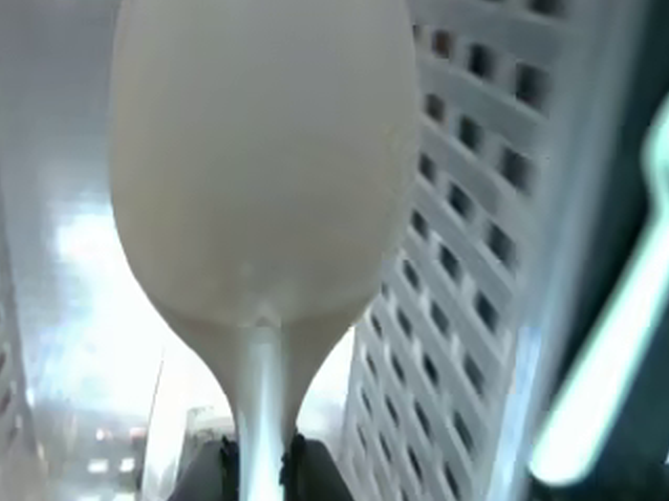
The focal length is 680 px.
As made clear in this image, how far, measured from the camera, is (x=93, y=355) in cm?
20.3

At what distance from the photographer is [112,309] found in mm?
197

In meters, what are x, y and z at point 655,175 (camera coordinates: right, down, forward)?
(0.086, -0.020, 0.194)

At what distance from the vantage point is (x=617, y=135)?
0.192 meters

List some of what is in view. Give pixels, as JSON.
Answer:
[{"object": "spoon", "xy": [248, 131]}]

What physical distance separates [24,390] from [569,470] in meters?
0.179

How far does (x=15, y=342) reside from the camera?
0.194m

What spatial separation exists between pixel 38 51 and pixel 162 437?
0.413 feet

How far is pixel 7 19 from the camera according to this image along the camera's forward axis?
0.520 feet

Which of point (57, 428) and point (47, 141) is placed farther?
point (57, 428)

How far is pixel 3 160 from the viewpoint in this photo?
173mm

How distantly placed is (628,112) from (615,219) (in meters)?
0.031

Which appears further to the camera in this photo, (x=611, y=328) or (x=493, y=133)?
(x=611, y=328)

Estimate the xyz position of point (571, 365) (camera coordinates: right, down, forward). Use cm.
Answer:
(7.2, 3.6, 22.2)

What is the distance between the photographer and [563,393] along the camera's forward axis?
224 mm

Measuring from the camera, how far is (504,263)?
0.125 metres

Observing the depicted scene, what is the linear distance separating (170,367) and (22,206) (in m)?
0.067

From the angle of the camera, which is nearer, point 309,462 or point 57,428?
point 309,462
